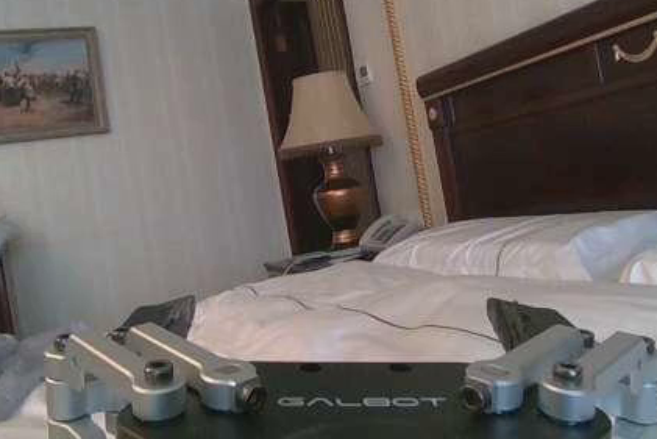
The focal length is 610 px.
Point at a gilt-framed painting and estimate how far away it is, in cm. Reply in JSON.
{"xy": [25, 85], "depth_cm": 331.4}
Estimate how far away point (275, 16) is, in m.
3.76
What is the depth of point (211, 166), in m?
3.66
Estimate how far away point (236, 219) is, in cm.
368.2
